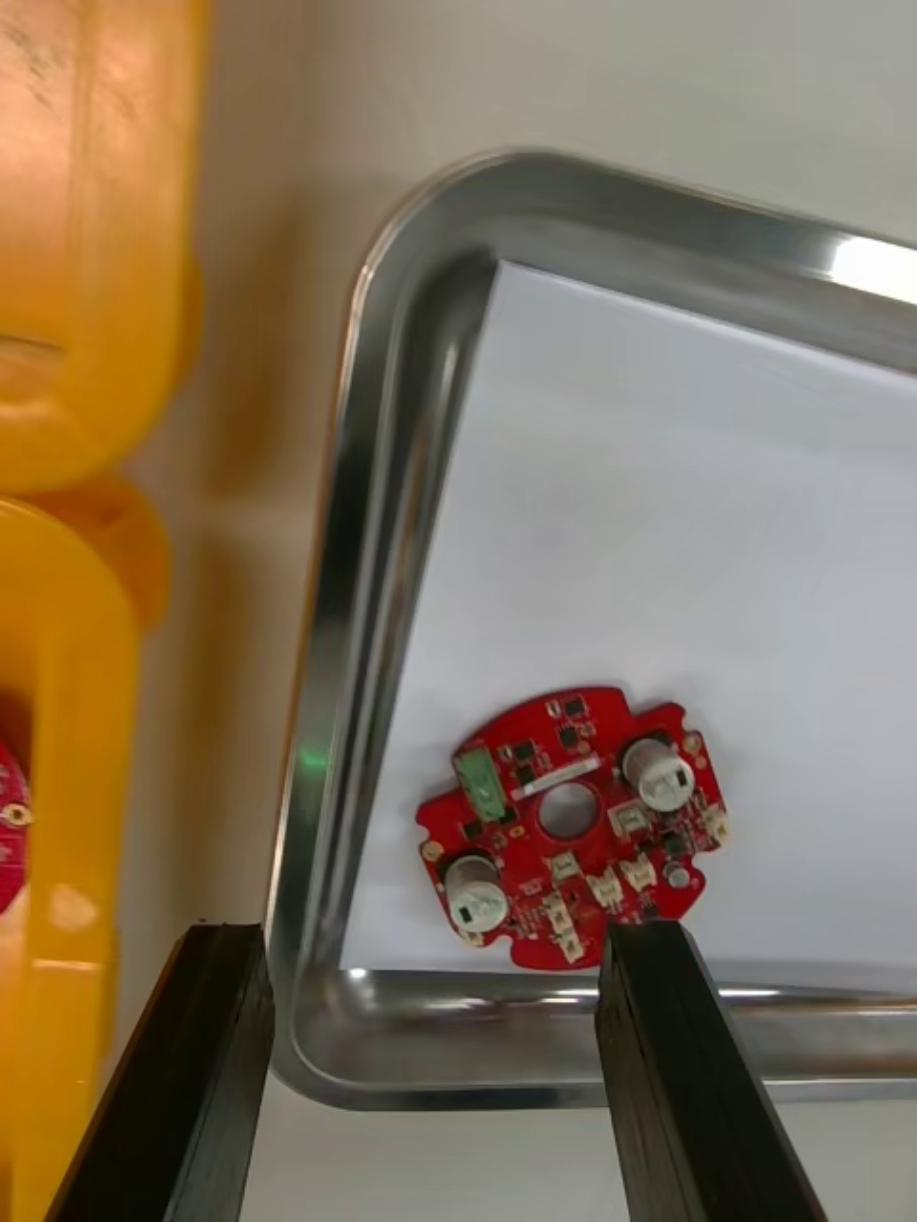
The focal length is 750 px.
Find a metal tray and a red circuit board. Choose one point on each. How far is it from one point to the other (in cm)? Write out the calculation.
Metal tray: at (419, 308), depth: about 16.0 cm
Red circuit board: at (558, 902), depth: about 22.5 cm
Difference in the image plane: about 15.9 cm
Depth difference = 22.5 - 16.0 = 6.5 cm
Distance = sqrt(difference in the image plane^2 + depth difference^2) = sqrt(15.9^2 + 6.5^2) = 17.2 cm
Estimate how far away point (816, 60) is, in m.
0.179
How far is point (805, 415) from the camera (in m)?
0.204
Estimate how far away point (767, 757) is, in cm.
23.8
